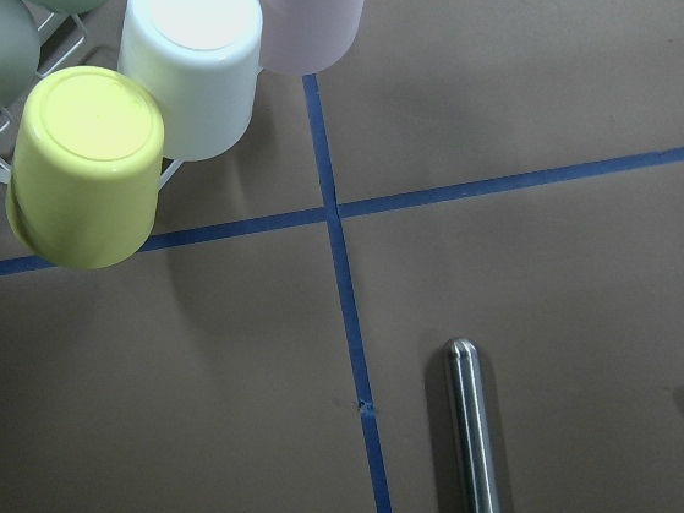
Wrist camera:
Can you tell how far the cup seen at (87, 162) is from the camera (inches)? approx. 9.1 in
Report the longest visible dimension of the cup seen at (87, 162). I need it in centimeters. approx. 9.7 cm
